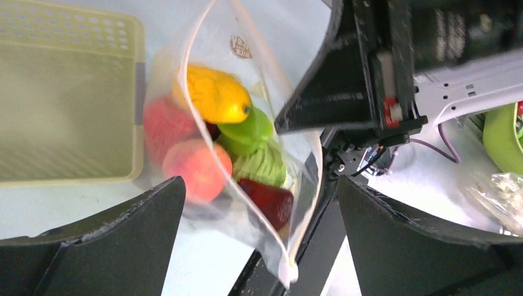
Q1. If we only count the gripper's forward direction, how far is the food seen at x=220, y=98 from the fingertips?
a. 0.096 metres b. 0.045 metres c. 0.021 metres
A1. a

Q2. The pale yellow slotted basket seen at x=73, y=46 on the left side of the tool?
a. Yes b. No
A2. a

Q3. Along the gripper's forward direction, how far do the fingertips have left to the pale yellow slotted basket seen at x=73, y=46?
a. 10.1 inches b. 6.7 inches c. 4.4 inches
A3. a

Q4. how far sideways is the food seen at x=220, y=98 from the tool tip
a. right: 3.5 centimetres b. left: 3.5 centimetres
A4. b

